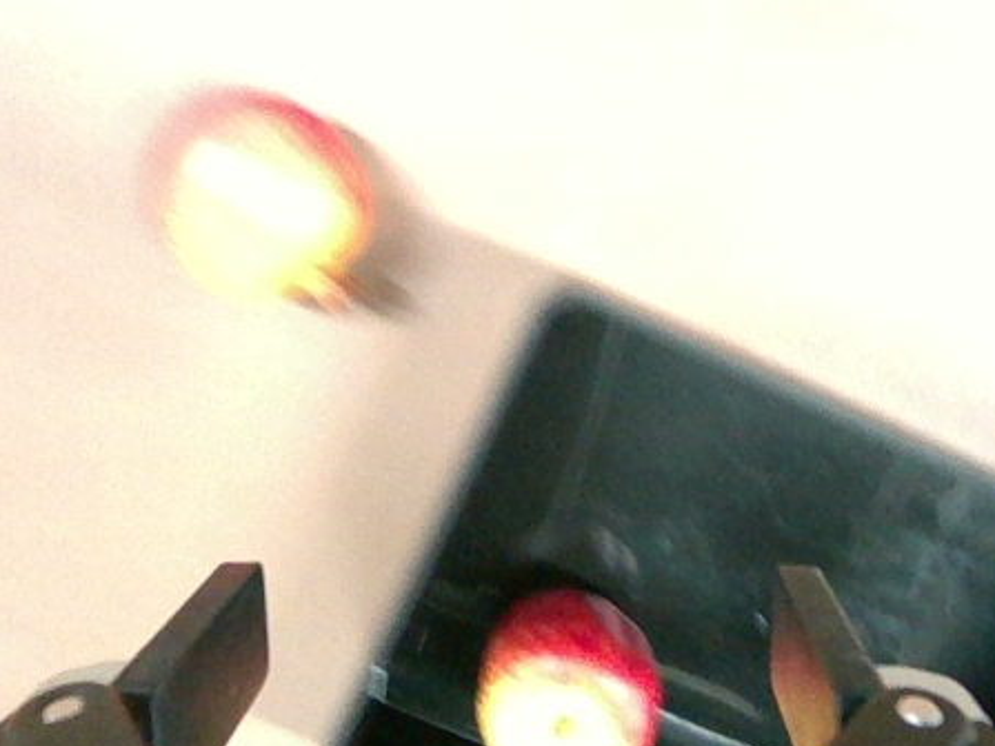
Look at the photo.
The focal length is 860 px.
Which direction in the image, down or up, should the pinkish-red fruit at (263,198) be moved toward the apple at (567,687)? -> down
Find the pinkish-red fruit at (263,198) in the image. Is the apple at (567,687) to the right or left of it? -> right
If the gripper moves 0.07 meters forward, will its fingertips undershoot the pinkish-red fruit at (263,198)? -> Yes
